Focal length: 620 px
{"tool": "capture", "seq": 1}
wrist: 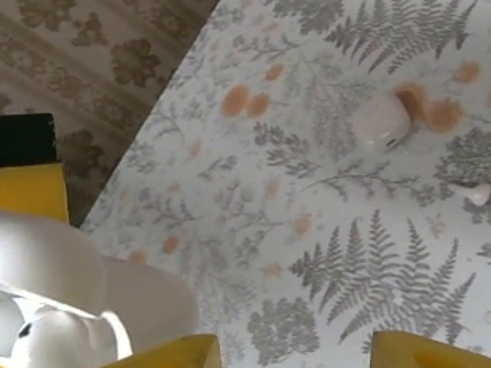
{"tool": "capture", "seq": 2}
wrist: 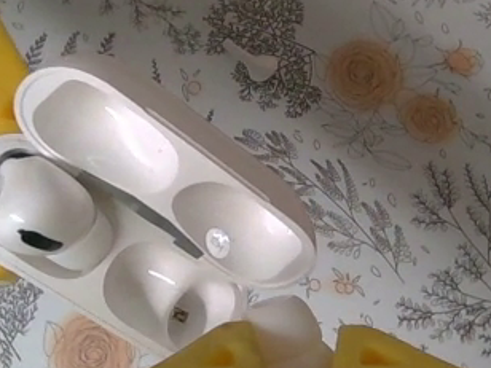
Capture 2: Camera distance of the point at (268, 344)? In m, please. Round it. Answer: Close to 0.09m.
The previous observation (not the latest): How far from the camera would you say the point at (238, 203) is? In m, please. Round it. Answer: The point at (238, 203) sits about 0.59m away.
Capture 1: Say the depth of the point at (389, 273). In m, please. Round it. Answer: 0.45m.
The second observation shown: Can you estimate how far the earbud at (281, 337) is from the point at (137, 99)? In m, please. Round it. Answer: ~0.04m
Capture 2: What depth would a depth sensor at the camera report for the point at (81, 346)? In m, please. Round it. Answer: 0.31m, roughly.
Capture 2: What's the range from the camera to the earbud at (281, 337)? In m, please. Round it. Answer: I'd estimate 0.09m.
